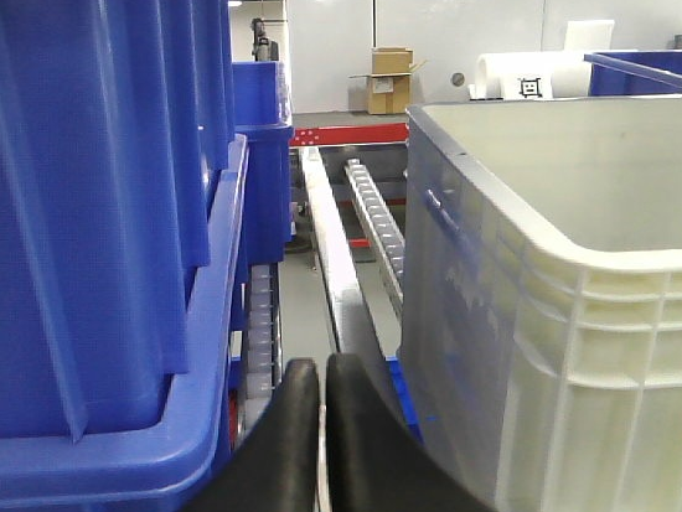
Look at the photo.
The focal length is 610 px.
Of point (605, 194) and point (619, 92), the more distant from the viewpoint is point (619, 92).
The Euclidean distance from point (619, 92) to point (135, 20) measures 89 centimetres.
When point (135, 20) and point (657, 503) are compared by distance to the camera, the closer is point (135, 20).
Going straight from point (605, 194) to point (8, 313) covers 43 centimetres.
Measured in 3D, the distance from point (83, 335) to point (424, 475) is 15 centimetres.
